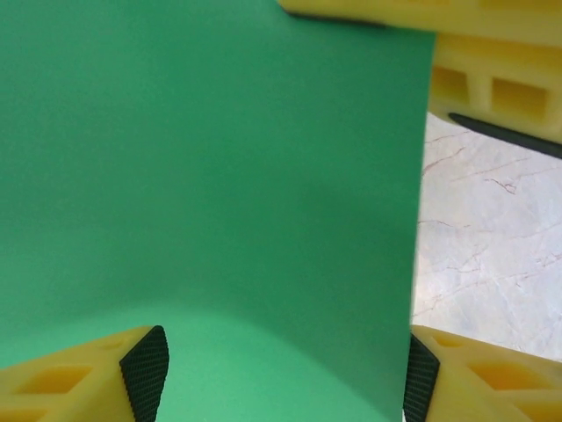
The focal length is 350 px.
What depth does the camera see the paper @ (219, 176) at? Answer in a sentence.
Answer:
The paper @ (219, 176) sits about 11.1 cm away.
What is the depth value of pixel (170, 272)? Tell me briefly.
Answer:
Depth: 12.3 cm.
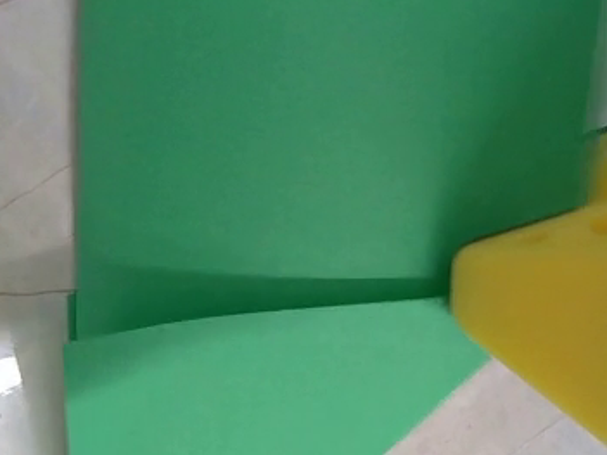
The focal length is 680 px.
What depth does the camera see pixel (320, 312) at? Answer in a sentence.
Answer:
Pixel (320, 312) sits about 13.6 cm away.
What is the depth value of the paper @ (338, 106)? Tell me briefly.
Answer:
Depth: 13.0 cm.
